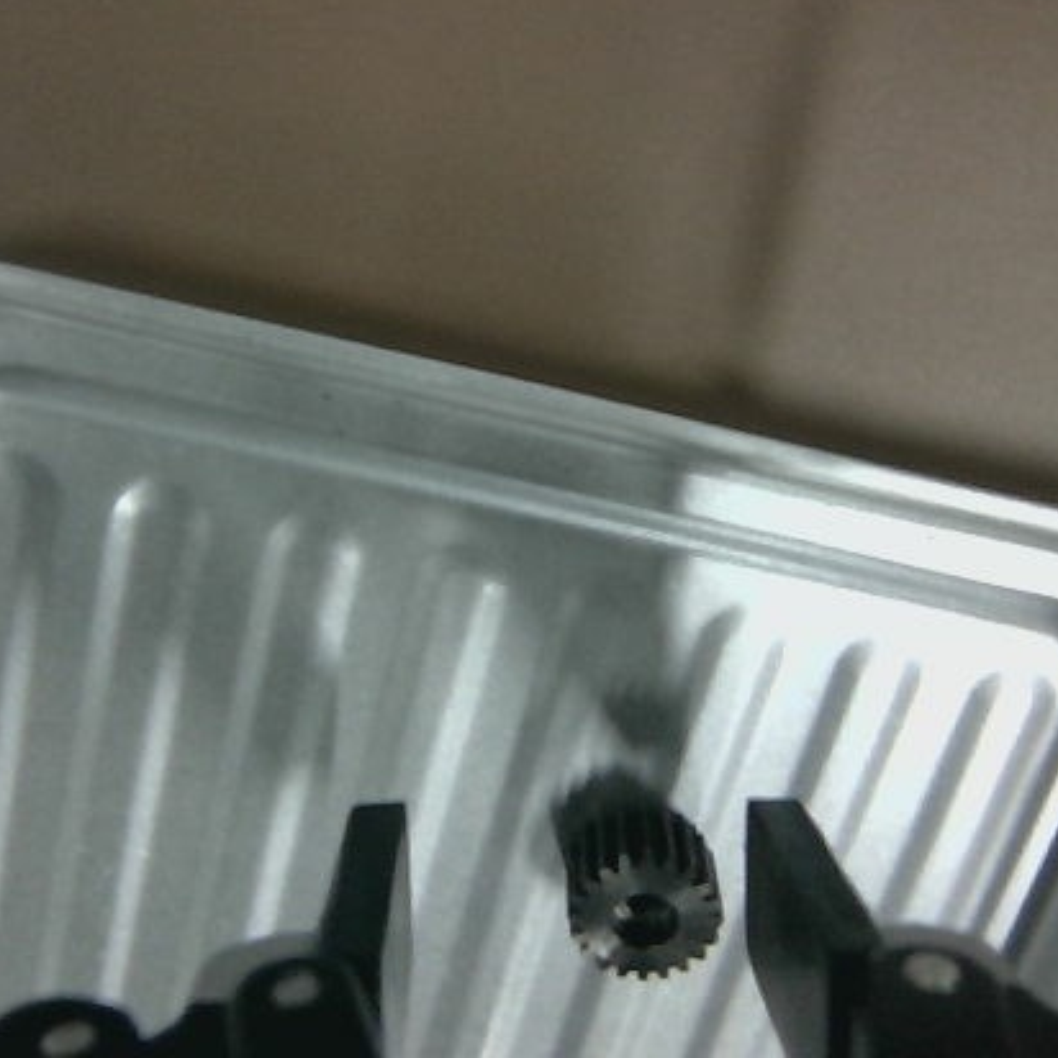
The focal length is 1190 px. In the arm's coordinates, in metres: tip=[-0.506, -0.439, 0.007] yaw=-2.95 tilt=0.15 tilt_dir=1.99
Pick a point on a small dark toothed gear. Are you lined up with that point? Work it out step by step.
Small dark toothed gear: at (645, 905)
Spot straight below the gripper: (575, 871)
Error right in the image: about 0.010 m
Error up in the image: about -0.006 m
Image right, in the arm's axes = (cos(yaw), sin(yaw)) = (cos(-2.95), sin(-2.95)) = (-0.982, -0.190)
Image up, in the arm's axes = (-sin(yaw), cos(yaw)) = (0.190, -0.982)
Move = error right * image right + error up * image up = 0.010 * (-0.982, -0.190) + (-0.006) * (0.190, -0.982) = (-0.011, 0.004) m
New position = tip + move = (-0.506, -0.439) + (-0.011, 0.004) = (-0.517, -0.435) m
Length of the move = sqrt((-0.011)^2 + 0.004^2) = 0.012 m
Lined up (within 0.02 m)? 0.012 < 0.02, so yes
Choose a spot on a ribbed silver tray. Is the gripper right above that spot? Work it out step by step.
Ribbed silver tray: at (109, 584)
Spot straight below the gripper: (575, 871)
Error right in the image: about -0.061 m
Error up in the image: about 0.039 m
Image right, in the arm's axes = (cos(yaw), sin(yaw)) = (cos(-2.95), sin(-2.95)) = (-0.982, -0.190)
Image up, in the arm's axes = (-sin(yaw), cos(yaw)) = (0.190, -0.982)
Move = error right * image right + error up * image up = -0.061 * (-0.982, -0.190) + 0.039 * (0.190, -0.982) = (0.067, -0.027) m
New position = tip + move = (-0.506, -0.439) + (0.067, -0.027) = (-0.439, -0.466) m
Length of the move = sqrt(0.067^2 + (-0.027)^2) = 0.072 m
Lined up (within 0.02 m)? 0.072 >= 0.02, so no
